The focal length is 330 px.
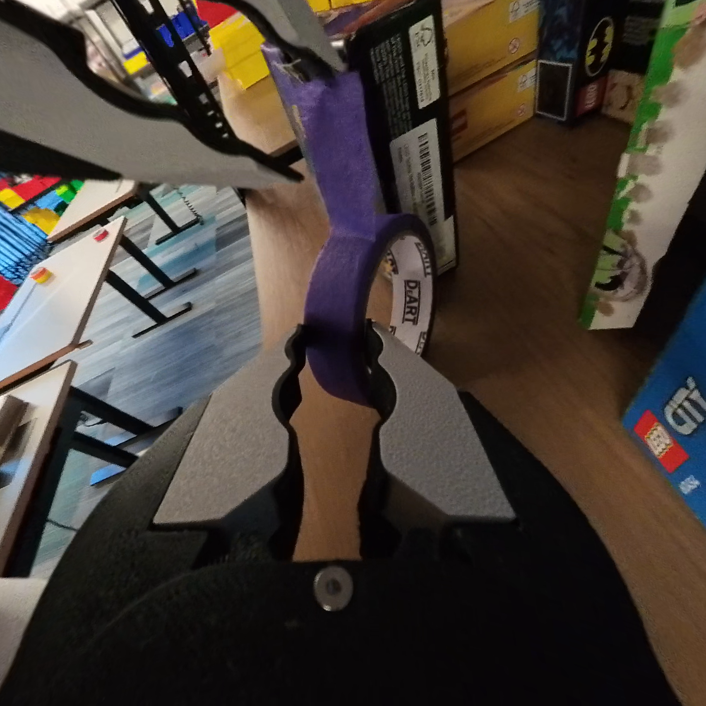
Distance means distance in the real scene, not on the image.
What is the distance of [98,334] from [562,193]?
3.668 metres

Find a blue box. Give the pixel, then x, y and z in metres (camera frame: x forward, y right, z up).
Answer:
(694, 397), at (0.107, 0.104, -0.014)

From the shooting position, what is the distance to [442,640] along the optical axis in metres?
0.045

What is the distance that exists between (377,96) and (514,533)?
0.168 metres

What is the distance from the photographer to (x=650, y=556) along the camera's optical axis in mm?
127

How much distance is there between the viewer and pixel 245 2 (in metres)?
0.092

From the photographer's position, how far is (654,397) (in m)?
0.125

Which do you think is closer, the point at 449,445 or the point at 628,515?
the point at 449,445

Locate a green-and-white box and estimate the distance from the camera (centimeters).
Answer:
(647, 174), 11.7 centimeters

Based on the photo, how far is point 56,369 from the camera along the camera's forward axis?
52.84 inches

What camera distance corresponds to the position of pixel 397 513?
71 millimetres

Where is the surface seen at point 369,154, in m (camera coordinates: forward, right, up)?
(0.126, 0.006, 0.074)

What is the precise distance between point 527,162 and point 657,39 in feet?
0.688

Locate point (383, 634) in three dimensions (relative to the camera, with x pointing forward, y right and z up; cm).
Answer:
(4.5, 0.4, -3.8)

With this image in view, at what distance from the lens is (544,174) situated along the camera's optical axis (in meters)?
0.269

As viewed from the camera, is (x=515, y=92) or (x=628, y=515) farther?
(x=515, y=92)

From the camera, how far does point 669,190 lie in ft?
0.375

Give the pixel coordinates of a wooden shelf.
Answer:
[501, 225]

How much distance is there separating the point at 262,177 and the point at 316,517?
161 millimetres

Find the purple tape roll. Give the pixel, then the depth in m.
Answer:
(350, 298), 0.131 m

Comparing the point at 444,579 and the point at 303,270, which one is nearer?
the point at 444,579
